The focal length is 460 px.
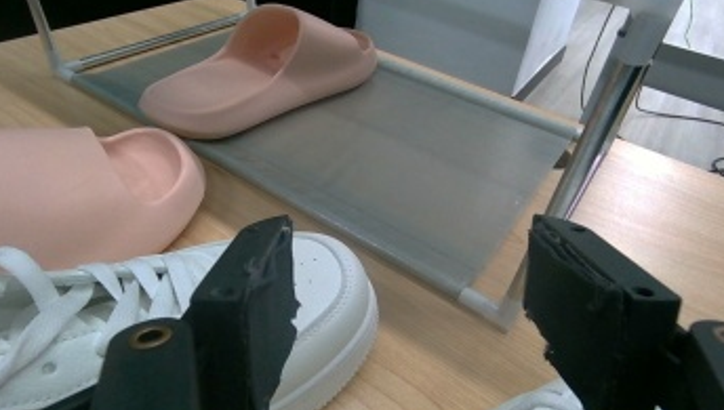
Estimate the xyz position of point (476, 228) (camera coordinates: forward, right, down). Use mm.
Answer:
(336, 85, 17)

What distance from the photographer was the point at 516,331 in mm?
270

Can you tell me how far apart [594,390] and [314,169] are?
1.037ft

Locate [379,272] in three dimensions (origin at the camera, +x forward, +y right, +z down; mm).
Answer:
(299, 12, 44)

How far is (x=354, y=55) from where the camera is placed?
0.471 meters

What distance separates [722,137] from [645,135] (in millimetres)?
354

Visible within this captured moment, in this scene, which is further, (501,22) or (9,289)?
(501,22)

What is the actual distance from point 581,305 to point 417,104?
0.413m

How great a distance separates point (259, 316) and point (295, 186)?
287 mm

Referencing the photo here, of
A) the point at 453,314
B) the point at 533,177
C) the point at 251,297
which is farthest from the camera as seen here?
the point at 533,177

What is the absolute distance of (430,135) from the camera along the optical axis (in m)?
0.428

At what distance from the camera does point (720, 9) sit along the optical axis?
2.969 m

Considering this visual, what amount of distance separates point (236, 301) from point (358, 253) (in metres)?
0.243

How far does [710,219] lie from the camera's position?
0.370 metres

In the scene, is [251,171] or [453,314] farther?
[251,171]

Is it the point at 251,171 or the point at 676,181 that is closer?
the point at 251,171

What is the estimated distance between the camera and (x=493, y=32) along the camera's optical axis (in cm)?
168.2

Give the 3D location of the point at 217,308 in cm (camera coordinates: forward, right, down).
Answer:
(6.9, -2.2, 1.6)

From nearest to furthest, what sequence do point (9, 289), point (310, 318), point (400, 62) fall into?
point (9, 289), point (310, 318), point (400, 62)

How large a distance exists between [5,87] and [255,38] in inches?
9.42

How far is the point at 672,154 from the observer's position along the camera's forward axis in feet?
5.632

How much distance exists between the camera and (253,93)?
0.400 m

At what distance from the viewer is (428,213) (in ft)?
1.130
